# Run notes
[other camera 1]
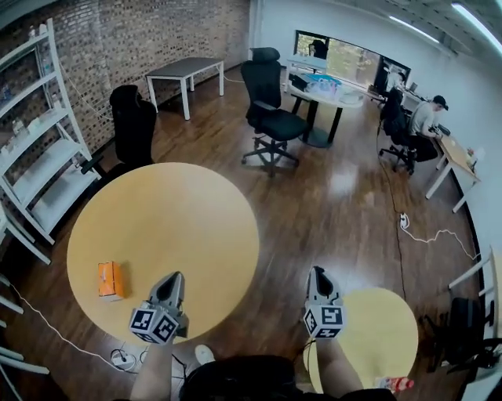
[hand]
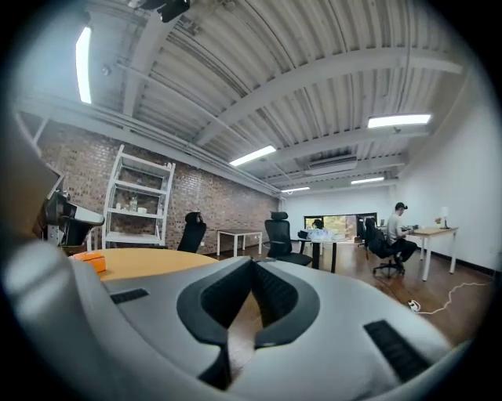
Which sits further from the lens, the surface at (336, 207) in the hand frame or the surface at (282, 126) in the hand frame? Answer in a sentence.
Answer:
That's the surface at (336, 207) in the hand frame.
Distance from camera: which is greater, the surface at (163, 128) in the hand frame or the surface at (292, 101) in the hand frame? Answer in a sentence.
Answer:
The surface at (163, 128) in the hand frame, it's more distant.
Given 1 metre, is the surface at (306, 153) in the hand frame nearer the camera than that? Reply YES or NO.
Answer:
NO
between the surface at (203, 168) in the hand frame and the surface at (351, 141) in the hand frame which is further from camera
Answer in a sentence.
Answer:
The surface at (203, 168) in the hand frame sits farther back.
